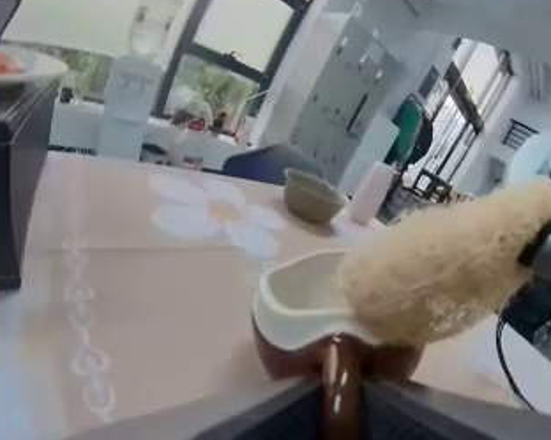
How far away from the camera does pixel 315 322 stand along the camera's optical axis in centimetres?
11.0

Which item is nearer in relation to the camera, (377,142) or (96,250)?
(96,250)

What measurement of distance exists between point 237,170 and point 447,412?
88.4cm

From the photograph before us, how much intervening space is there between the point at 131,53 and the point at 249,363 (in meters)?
2.07

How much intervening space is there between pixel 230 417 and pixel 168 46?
2627 millimetres

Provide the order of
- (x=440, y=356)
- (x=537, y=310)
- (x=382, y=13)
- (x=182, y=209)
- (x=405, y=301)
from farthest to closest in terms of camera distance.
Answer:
(x=382, y=13) > (x=537, y=310) > (x=182, y=209) > (x=440, y=356) > (x=405, y=301)

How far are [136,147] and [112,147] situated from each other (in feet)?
0.55

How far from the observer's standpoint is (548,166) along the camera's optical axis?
91 mm

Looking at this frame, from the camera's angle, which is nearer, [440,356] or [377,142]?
[440,356]

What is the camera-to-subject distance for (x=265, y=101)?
102.34 inches

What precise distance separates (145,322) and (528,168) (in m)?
0.23

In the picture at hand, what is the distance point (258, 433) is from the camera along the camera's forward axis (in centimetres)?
6.1

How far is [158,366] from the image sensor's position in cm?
13.3

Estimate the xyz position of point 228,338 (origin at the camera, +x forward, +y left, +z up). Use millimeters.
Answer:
(168, 33, -77)

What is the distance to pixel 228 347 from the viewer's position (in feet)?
0.53

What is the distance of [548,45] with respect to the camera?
1.44m

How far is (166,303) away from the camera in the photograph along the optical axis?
17.6cm

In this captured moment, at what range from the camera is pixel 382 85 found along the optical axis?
7.831 ft

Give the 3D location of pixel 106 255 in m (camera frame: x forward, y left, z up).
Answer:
(0.192, 0.127, -0.024)

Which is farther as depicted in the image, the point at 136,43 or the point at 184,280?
the point at 136,43

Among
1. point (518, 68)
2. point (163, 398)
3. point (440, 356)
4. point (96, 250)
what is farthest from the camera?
point (518, 68)

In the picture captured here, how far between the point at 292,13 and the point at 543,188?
9.834 feet

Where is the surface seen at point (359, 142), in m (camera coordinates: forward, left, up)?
(2.630, -0.841, 0.824)
